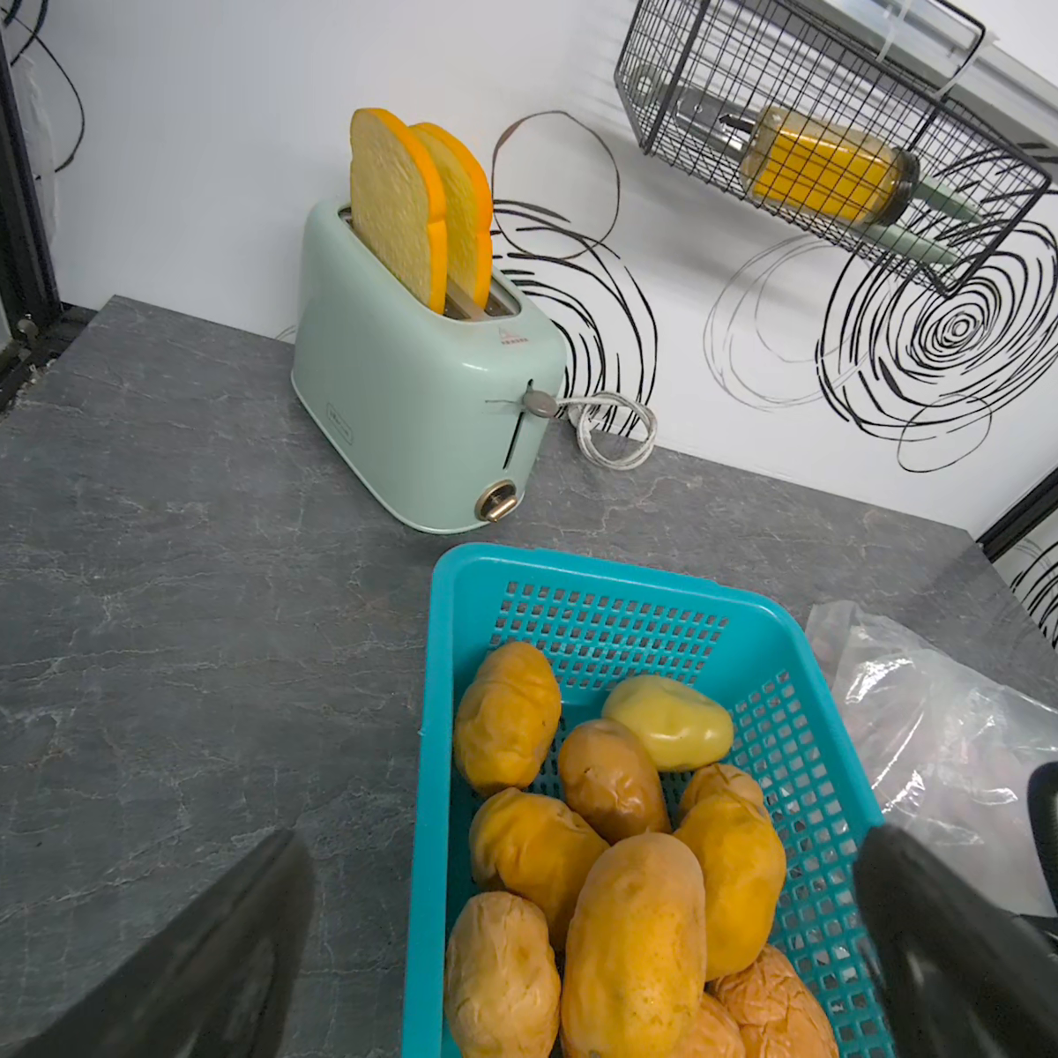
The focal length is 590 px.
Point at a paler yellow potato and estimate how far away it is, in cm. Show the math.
Pixel: (636, 931)
Endpoints: (567, 942), (705, 951)
Size in pixels = √((705 − 567)² + (951 − 942)²) = 138 px
Real size ≈ 6.1 cm
Depth = focal length × real size ÷ size in pixels = 590 × 6.1 ÷ 138 = 26.1 cm
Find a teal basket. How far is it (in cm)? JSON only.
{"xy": [613, 619], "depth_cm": 40.8}
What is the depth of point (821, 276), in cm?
62.8
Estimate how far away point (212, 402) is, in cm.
49.4
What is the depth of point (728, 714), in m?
0.410
